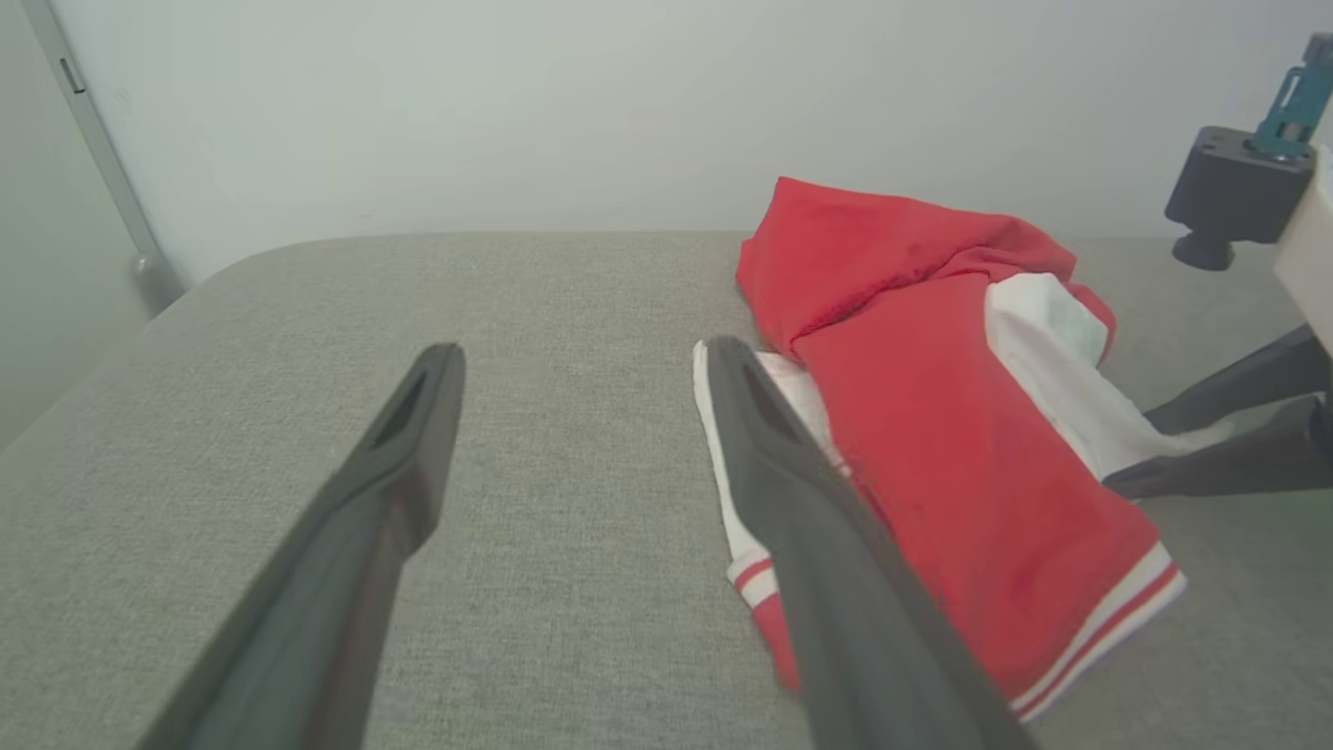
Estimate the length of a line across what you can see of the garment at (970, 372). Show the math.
True size ≈ 23.2 cm
Opposite edges: (838, 190), (1149, 617)
Apparent size = √((1149 - 838)² + (617 - 190)²) = 528 px
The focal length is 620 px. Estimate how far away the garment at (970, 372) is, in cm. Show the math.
Distance = focal length · true size / apparent size = 620 · 23.2 / 528 = 27.2 cm
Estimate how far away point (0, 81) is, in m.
0.537
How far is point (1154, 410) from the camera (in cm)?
27.4
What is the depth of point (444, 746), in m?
0.184
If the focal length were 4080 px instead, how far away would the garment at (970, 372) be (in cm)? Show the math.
Distance = focal length · true size / apparent size = 4080 · 23.2 / 528 = 179.3 cm
